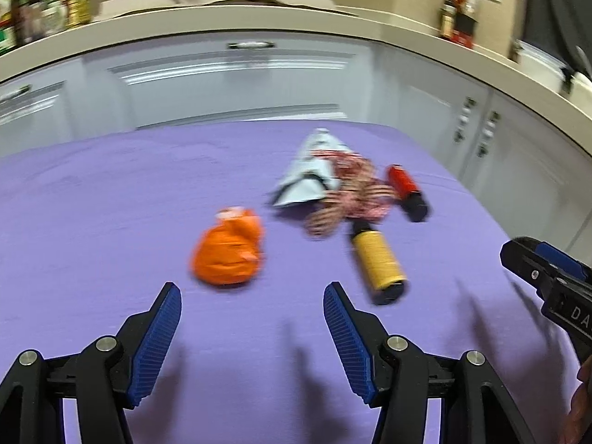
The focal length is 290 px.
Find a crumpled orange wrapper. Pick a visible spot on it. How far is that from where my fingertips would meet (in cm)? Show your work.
Where the fingertips would meet: pixel (253, 292), depth ≈ 13.1 cm
Crumpled orange wrapper: pixel (228, 254), depth ≈ 16.8 cm
Ahead = object depth - fingertip depth = 16.8 - 13.1 = 3.7 cm
Right of the fingertips ≈ -1.5 cm
Down from the fingertips ≈ -1.3 cm
Straight-line distance = √(ahead² + right² + down²) = √(3.7² + (-1.5)² + (-1.3)²) = 4.2 cm
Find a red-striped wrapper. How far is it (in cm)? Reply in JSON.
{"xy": [349, 196], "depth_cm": 22.9}
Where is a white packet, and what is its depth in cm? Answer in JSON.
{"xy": [310, 173], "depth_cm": 22.8}
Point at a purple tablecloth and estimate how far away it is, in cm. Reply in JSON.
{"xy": [68, 219], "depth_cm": 23.0}
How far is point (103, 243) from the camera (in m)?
0.210
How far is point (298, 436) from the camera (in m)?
0.113
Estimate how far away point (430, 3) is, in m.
0.673
